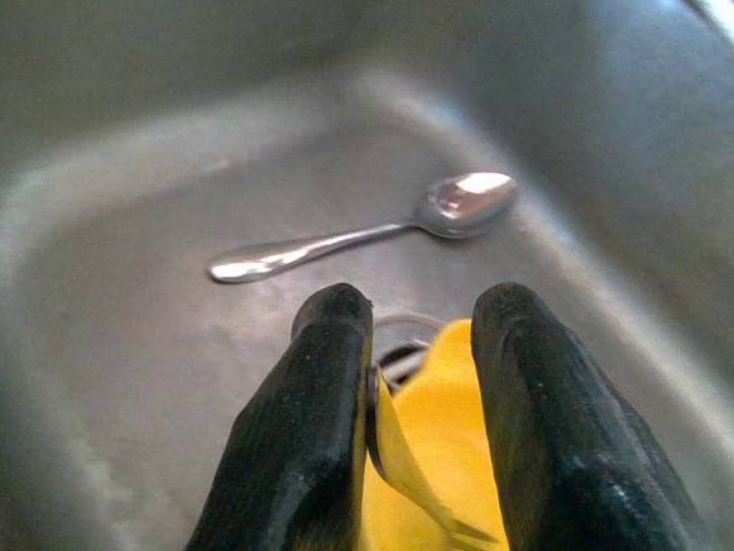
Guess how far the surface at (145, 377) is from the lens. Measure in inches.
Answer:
about 9.0 inches
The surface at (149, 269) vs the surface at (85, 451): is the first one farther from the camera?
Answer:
yes
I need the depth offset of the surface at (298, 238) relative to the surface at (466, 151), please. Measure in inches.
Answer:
about -2.0 inches
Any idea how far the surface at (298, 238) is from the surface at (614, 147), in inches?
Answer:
about 7.2 inches
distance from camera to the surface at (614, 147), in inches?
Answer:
about 10.8 inches
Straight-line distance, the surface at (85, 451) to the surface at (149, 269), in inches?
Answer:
about 3.5 inches
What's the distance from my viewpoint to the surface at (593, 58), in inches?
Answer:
about 10.3 inches
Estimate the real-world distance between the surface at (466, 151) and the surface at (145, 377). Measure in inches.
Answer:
about 9.3 inches
